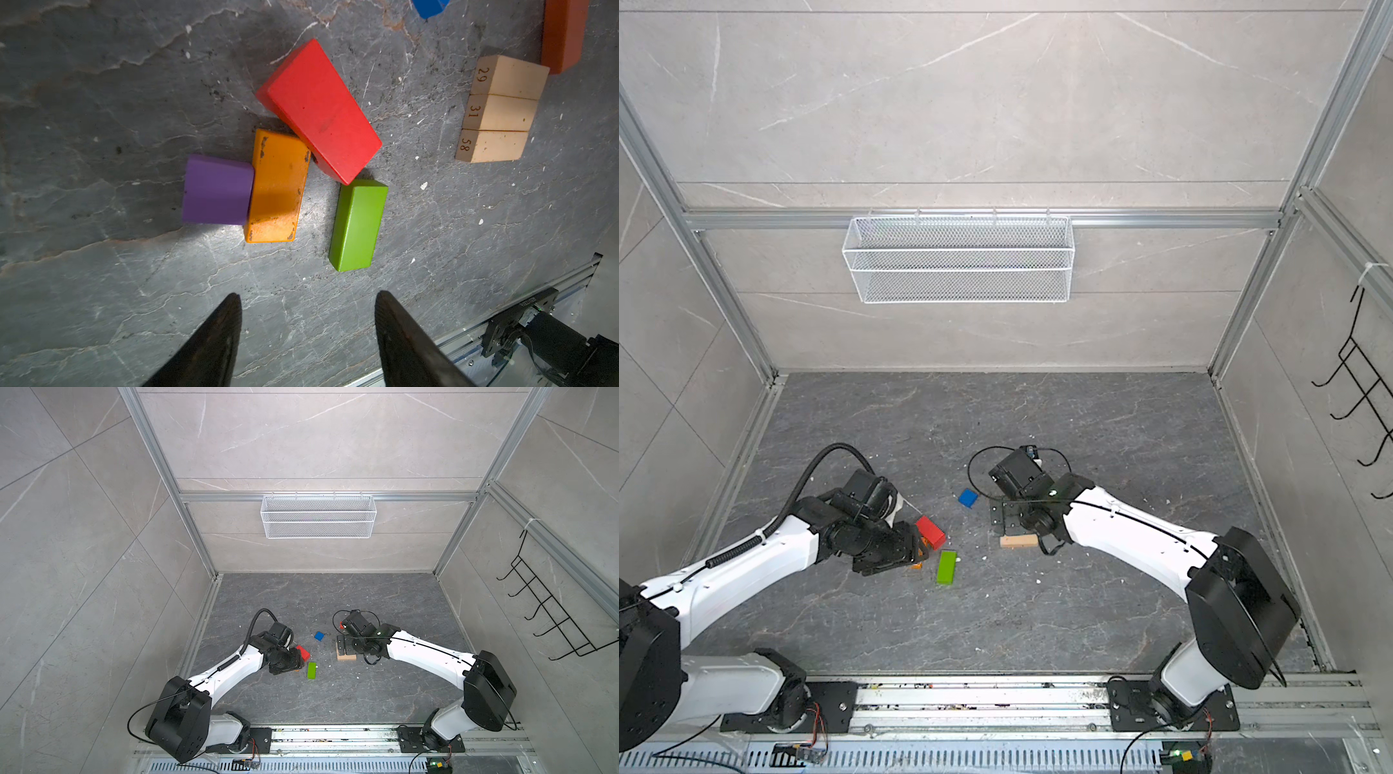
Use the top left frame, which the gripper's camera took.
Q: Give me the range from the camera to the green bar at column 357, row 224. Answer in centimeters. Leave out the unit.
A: 14.7
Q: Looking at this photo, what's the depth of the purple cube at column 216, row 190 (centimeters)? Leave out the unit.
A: 10.3
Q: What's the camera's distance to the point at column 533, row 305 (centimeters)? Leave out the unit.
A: 36.0
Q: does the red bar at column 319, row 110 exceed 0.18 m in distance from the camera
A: No.
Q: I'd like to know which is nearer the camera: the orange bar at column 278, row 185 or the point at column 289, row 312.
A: orange bar at column 278, row 185
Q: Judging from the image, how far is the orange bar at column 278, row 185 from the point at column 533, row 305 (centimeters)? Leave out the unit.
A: 49.6
